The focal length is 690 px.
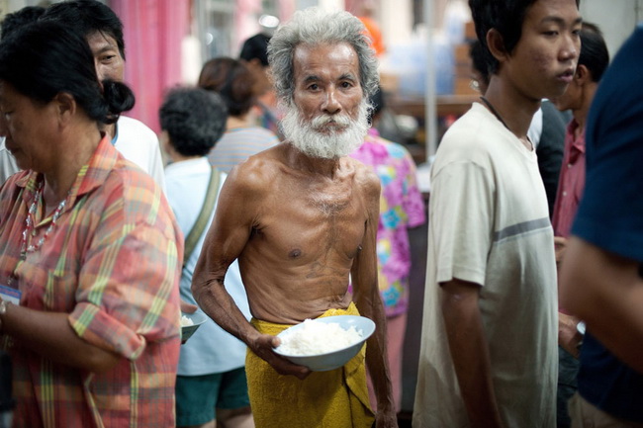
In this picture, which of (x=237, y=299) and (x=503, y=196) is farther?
(x=237, y=299)

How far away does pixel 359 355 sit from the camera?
94.3 inches

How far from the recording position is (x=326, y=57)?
7.59 feet

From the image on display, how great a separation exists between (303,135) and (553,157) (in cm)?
164

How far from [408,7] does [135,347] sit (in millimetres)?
11389

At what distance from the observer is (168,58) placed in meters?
5.92

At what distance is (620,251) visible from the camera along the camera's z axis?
114 centimetres

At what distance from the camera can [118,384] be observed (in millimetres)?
1758

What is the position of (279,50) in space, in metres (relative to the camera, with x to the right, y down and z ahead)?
(-0.15, -0.57, 2.41)

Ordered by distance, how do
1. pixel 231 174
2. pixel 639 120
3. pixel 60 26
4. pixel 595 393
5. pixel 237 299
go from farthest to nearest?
pixel 237 299
pixel 231 174
pixel 60 26
pixel 595 393
pixel 639 120

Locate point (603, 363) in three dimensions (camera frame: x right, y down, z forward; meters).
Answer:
(0.59, 0.31, 1.45)

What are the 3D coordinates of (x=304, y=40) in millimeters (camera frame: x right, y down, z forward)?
(-59, -593, 2350)

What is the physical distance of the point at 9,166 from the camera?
287cm

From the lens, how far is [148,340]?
1718 millimetres

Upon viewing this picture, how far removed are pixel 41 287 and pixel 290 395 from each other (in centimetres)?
92

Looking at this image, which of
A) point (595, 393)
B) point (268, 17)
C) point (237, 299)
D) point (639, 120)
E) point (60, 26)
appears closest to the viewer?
point (639, 120)

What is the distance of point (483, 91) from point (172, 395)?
227 cm

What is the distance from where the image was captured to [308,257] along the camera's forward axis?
2309 mm

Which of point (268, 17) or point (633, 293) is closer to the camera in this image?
point (633, 293)

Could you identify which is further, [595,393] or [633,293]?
[595,393]

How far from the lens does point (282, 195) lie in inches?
90.5

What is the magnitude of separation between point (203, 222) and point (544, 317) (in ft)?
5.98

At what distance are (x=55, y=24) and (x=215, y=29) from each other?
21.6 ft
